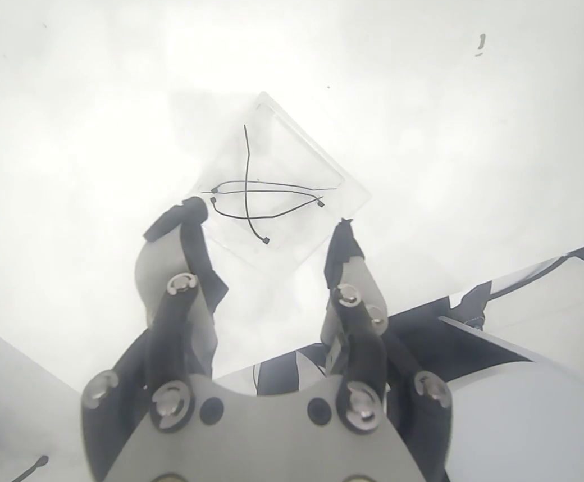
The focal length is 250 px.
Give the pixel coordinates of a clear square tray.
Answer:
(316, 163)

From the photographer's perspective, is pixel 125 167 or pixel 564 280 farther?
pixel 564 280

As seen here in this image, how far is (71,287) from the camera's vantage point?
0.215m

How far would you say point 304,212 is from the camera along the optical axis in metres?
0.208

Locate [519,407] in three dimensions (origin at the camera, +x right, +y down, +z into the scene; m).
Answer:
(0.211, 0.156, 0.263)

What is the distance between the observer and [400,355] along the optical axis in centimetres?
8.3

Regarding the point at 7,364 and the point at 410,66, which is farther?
the point at 7,364

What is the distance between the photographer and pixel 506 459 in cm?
23.8

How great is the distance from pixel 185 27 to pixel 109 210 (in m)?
0.140

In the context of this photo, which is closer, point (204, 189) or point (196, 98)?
point (196, 98)

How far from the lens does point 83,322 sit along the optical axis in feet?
0.775

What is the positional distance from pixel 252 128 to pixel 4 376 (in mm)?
1976

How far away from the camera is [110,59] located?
143mm

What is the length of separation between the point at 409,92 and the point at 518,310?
1.581 metres

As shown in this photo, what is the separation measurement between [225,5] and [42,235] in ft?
0.722

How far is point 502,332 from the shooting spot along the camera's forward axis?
1.388 m

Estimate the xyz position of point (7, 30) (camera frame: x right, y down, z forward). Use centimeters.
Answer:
(-17.0, -12.5, 12.9)

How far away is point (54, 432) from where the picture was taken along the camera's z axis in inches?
57.57
